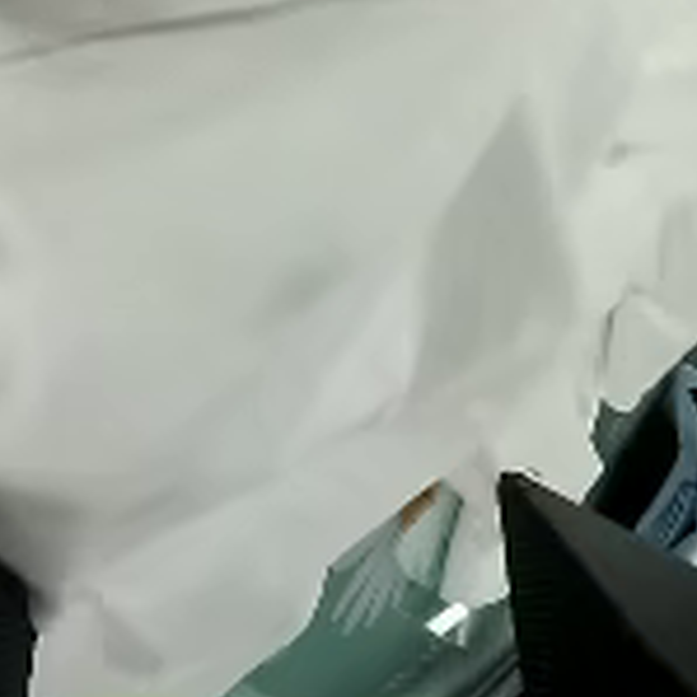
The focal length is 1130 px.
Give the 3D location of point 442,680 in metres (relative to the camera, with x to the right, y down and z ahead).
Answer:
(0.046, 0.163, 0.555)

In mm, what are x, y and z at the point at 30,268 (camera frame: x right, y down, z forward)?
(-52, -13, 183)

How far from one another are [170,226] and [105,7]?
0.048m

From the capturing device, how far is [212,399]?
246 millimetres

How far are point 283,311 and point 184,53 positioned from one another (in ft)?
0.263

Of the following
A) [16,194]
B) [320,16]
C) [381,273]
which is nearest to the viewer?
[16,194]

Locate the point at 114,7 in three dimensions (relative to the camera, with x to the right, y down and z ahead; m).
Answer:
(-0.037, -0.054, 0.174)

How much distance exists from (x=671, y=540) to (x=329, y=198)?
0.523 metres

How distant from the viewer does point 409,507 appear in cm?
39.7

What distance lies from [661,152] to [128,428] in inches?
12.17

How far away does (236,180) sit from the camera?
221 millimetres

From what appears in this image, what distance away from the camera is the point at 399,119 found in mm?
268

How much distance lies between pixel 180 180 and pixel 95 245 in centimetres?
2.2

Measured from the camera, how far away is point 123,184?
7.60 inches

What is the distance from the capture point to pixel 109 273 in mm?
200

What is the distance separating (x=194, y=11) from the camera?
0.190 m

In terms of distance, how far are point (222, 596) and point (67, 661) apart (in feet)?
0.175

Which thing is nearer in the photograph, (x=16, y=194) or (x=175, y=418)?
(x=16, y=194)

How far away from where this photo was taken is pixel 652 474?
2.437 ft

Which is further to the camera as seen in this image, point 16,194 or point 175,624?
point 175,624

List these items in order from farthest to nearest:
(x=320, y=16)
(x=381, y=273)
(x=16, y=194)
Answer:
1. (x=381, y=273)
2. (x=320, y=16)
3. (x=16, y=194)

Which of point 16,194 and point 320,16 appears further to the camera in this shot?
point 320,16

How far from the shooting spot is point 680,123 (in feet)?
1.531
